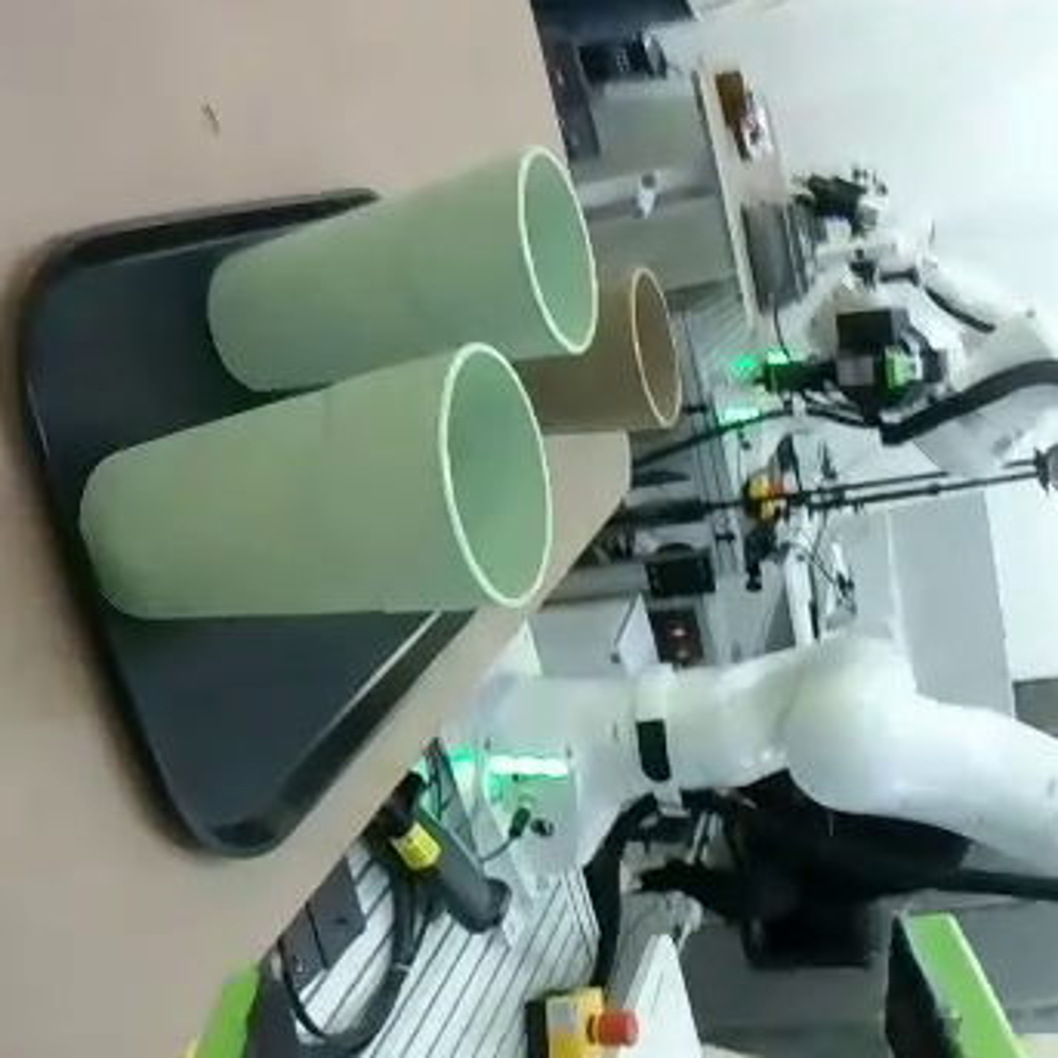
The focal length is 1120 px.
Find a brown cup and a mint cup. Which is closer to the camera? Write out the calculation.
Brown cup: pixel (627, 384), depth ≈ 55.8 cm
Mint cup: pixel (476, 254), depth ≈ 41.8 cm
Compare the depths: 41.8 < 55.8
Closer: mint cup
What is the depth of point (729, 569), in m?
2.50
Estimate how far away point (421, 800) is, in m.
0.82
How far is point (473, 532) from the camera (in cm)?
40.1
